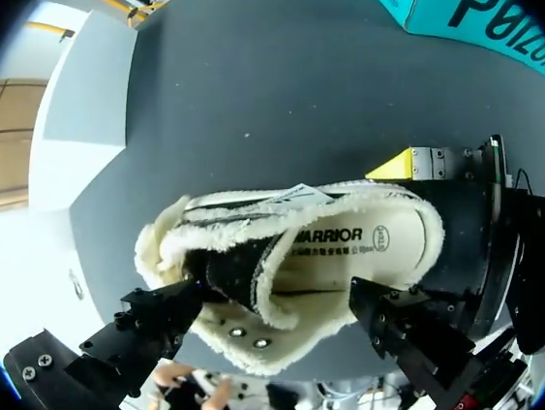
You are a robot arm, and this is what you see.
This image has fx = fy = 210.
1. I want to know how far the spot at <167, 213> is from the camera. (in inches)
5.6 inches
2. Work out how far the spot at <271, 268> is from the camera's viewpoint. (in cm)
9.7 centimetres
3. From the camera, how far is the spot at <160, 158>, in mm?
216 millimetres
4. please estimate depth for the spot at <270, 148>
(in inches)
6.9 inches
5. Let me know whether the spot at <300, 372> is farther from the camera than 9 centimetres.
Yes
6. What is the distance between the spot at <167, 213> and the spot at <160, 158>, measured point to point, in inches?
4.4 inches
